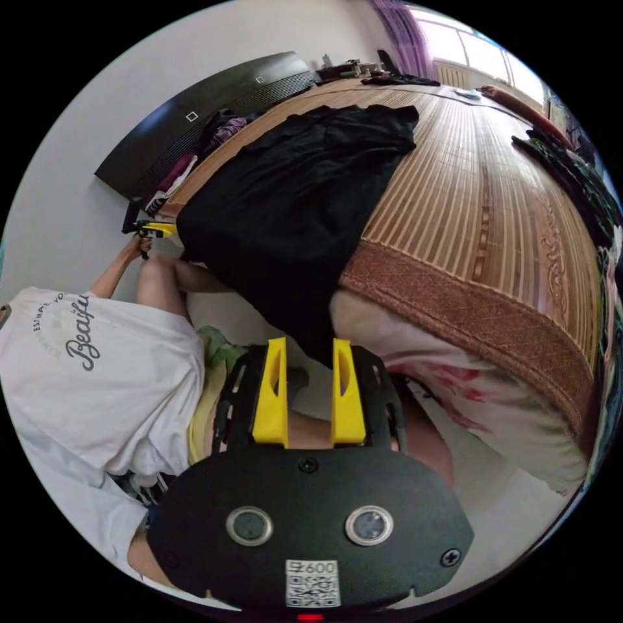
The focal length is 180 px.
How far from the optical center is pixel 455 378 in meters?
0.15

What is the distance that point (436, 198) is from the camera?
0.584 ft

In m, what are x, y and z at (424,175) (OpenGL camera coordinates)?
(0.169, 0.216, -0.194)

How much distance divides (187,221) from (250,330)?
0.65m

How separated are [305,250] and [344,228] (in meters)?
0.06

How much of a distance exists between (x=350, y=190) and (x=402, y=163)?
4.70 inches

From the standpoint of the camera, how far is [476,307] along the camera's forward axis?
0.422 ft

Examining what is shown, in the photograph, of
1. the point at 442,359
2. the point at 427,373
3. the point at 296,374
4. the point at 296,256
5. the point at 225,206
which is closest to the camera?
the point at 442,359

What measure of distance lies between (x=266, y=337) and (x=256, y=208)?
2.305ft

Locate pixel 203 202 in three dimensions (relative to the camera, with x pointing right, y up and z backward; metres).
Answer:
(-0.313, 0.335, -0.408)

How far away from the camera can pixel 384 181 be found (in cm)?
20.0

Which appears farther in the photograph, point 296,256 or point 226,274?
point 226,274

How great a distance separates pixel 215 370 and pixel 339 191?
0.48 m

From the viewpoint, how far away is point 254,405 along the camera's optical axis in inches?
2.71

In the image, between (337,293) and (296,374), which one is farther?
(296,374)

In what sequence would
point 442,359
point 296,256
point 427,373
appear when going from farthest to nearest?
1. point 296,256
2. point 427,373
3. point 442,359

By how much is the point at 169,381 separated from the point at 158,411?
65 millimetres

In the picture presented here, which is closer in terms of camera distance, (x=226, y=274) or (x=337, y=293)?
(x=337, y=293)

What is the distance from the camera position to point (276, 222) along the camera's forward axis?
0.26 m

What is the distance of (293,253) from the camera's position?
0.23 meters

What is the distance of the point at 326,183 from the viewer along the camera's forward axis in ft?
0.79

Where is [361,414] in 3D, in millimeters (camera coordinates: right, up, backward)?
(19, -37, -65)

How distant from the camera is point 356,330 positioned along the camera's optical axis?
0.20 m
